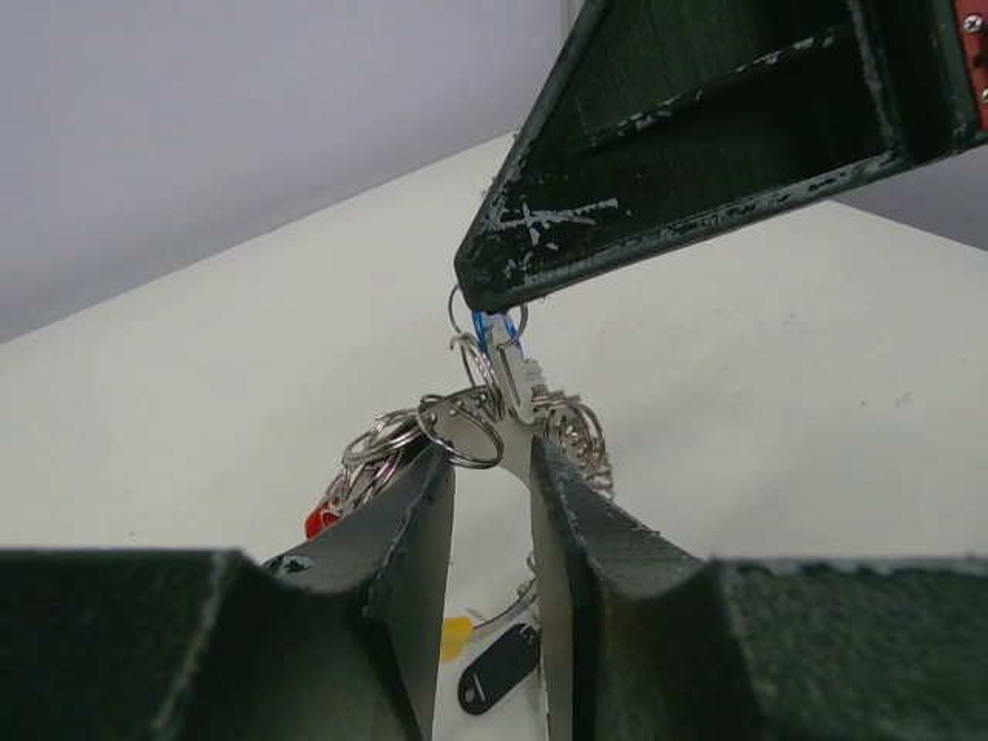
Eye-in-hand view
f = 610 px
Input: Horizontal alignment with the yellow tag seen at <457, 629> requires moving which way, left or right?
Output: left
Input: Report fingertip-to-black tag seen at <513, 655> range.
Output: 17.4 cm
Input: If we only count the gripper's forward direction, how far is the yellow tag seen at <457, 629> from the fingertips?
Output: 1.0 cm
